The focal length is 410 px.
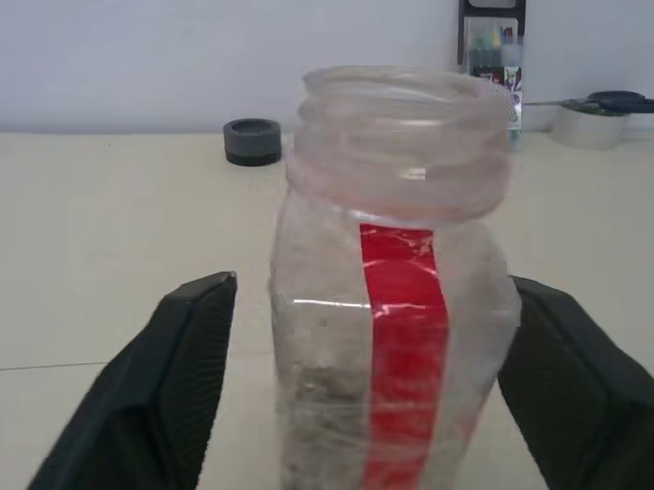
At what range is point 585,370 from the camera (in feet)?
0.210

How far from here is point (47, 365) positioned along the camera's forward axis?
205 mm

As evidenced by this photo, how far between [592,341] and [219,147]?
18.21 inches

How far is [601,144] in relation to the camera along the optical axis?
1.647 ft

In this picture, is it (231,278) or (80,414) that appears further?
(231,278)

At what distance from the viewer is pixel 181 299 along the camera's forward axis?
7.7 cm

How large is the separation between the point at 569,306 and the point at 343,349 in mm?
43

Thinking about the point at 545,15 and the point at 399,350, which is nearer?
the point at 399,350

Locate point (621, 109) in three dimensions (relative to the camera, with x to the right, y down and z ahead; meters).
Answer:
(0.370, -0.174, 0.499)

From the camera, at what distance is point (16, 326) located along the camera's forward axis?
0.227 m

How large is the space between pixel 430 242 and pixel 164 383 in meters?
0.053

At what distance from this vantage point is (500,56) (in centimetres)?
47.4

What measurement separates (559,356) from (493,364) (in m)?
0.011

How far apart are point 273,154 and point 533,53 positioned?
0.365 m

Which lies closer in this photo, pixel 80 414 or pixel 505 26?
pixel 80 414

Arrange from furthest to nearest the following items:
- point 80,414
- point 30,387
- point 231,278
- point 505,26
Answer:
point 505,26 → point 30,387 → point 231,278 → point 80,414

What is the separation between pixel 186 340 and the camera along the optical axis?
6.9 centimetres

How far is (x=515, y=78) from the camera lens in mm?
475

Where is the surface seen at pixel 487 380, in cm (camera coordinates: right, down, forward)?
(3.1, 2.6, 7.8)

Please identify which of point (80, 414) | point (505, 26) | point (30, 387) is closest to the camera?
point (80, 414)

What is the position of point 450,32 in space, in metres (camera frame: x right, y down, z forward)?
(0.152, -0.267, 0.492)

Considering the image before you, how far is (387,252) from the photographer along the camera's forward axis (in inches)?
3.04
